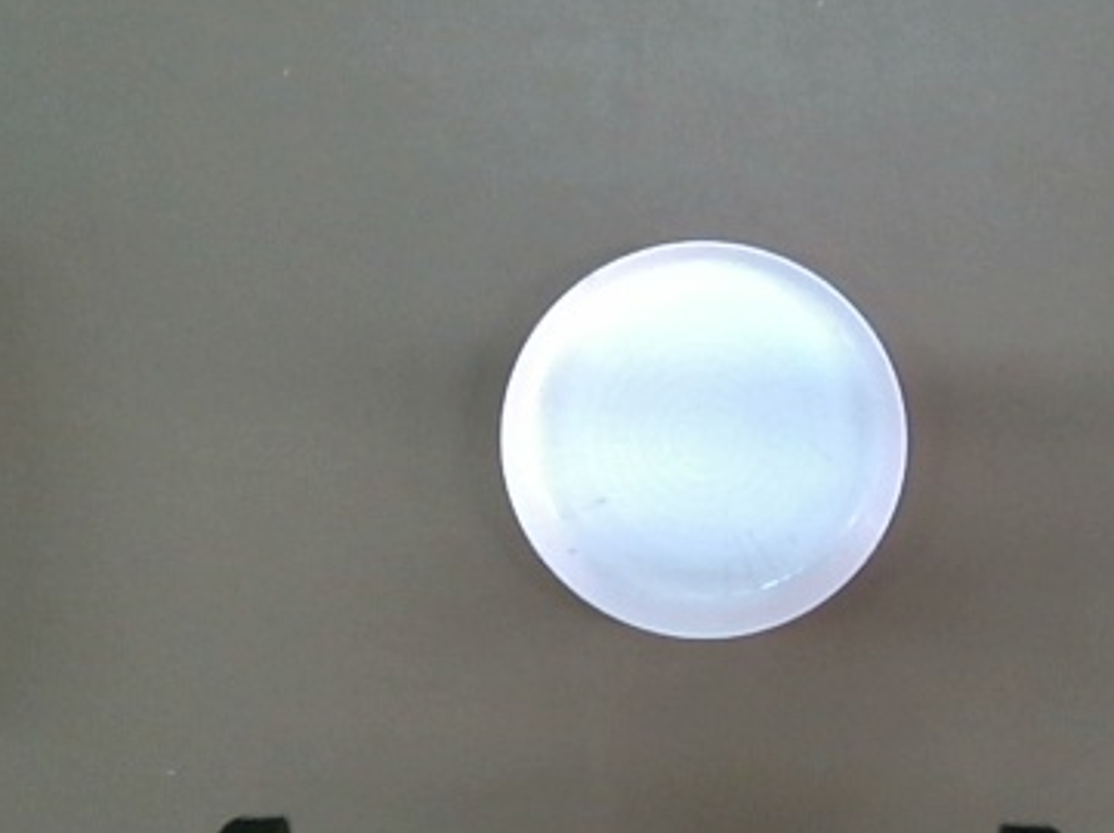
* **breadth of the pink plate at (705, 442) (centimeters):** 18.6
